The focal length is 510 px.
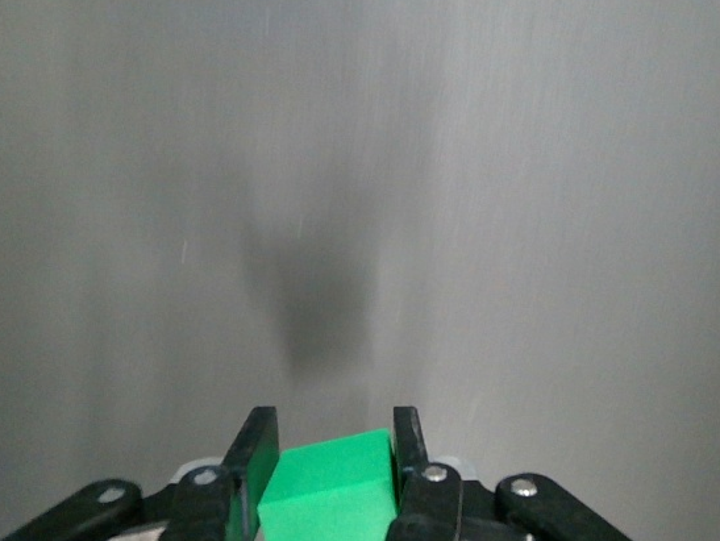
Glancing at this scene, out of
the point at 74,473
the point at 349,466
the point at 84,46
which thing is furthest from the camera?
the point at 74,473

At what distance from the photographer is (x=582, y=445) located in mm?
227

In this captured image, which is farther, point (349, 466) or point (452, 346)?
point (452, 346)

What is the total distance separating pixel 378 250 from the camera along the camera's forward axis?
0.690 ft

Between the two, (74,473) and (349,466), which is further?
(74,473)

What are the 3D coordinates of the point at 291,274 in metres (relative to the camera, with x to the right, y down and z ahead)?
(-0.028, 0.002, 0.211)

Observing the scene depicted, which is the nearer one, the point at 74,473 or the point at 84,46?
the point at 84,46

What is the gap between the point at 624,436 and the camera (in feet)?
0.743

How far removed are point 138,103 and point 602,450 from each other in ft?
0.807

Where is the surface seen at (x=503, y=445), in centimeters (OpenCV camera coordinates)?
(6.4, 7.8, 22.6)

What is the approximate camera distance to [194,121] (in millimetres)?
201

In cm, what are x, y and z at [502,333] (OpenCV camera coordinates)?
(6.1, 2.7, 21.7)

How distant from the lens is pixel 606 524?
9.7cm

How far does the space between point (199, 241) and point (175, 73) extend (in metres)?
0.066

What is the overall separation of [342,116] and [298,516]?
14.3 cm

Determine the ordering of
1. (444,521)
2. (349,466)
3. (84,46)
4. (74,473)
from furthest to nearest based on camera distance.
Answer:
1. (74,473)
2. (84,46)
3. (349,466)
4. (444,521)

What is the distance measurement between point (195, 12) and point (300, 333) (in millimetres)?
133

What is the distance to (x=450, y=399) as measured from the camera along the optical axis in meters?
0.222

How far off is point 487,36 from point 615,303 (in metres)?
0.123

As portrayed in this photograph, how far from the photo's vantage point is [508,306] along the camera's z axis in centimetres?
21.5

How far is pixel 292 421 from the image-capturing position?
0.222 m

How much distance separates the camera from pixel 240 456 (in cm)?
13.1

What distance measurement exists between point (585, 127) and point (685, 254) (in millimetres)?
70
